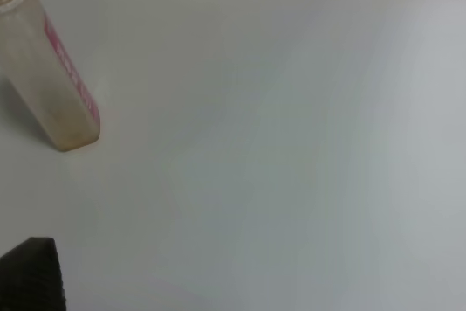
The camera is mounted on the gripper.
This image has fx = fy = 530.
gap between jaw tips and the bottle at (18, 31)? Tell me briefly. -> About 28.7cm from the bottle at (18, 31).
